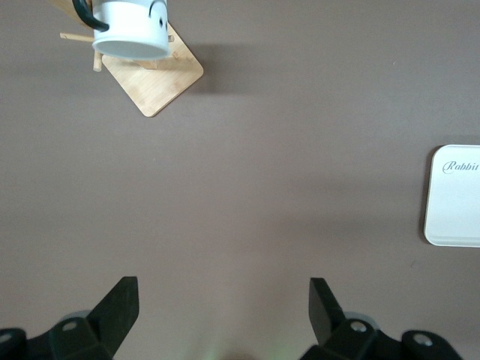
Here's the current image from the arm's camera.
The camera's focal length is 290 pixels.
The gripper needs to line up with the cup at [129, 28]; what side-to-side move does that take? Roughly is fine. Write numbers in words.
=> Left by twelve centimetres.
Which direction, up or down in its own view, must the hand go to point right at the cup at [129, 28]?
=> Up.
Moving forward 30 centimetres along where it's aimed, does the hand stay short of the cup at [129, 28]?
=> No.
